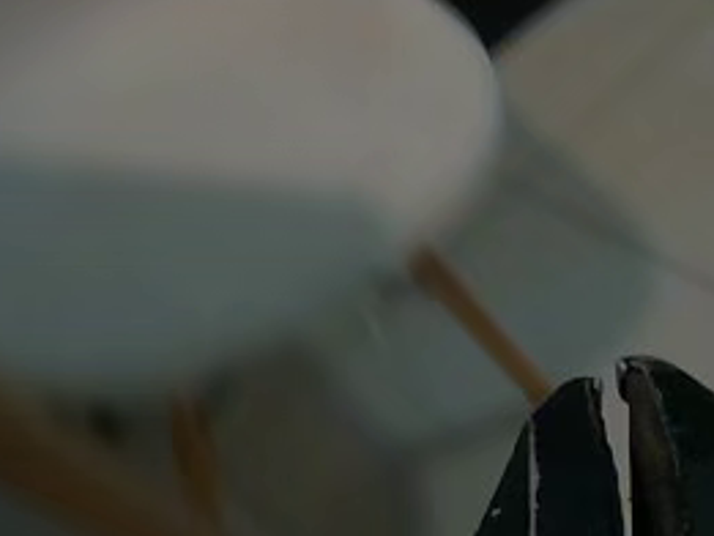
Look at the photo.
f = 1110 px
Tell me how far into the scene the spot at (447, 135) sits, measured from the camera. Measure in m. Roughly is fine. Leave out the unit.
0.89
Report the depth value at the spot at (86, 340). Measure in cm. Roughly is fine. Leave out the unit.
87
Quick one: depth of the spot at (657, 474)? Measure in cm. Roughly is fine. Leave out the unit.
9
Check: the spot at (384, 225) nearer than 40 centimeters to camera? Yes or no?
No.
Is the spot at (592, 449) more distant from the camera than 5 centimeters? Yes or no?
Yes.
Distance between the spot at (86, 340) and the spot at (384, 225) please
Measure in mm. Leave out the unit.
240
